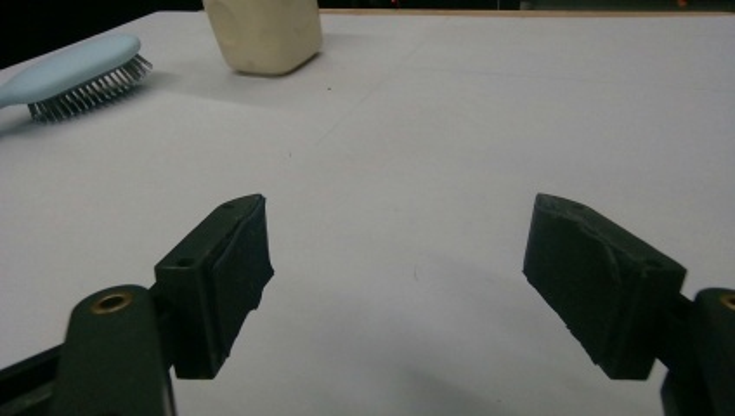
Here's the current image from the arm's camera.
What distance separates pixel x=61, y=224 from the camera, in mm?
About 216 mm.
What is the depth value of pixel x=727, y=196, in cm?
Looks like 17.6 cm.
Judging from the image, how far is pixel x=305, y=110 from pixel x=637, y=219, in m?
Roughly 0.223 m.
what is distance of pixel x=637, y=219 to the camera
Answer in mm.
172 mm, roughly.
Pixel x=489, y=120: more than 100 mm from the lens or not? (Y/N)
Y
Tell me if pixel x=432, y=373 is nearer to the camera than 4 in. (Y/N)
N
